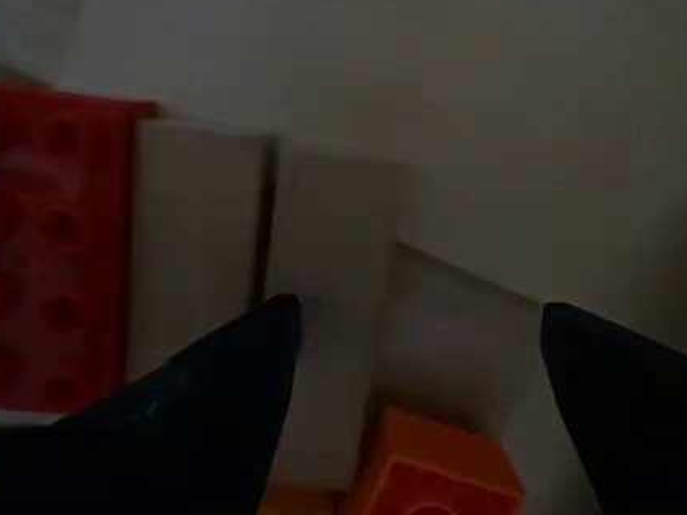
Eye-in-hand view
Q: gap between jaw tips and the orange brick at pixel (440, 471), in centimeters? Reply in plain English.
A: From the end effector fingertips to the orange brick at pixel (440, 471) it is 3.2 cm.
